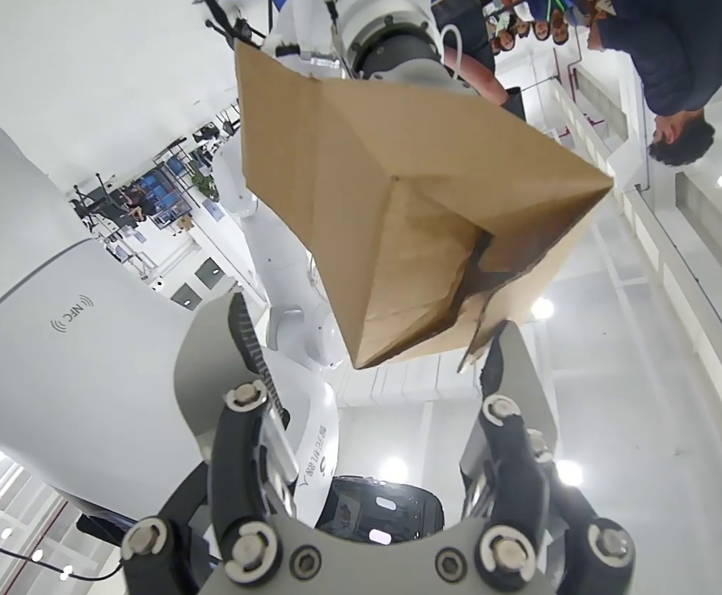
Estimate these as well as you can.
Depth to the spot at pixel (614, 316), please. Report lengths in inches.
approx. 197.1 in
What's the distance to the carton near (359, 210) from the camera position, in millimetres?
approx. 109 mm
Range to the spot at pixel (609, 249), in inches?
approx. 220.3 in
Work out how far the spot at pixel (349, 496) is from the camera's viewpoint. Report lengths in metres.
approx. 0.548 m
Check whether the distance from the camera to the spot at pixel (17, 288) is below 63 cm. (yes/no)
yes
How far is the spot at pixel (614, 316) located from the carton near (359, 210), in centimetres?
approx. 626.0 cm
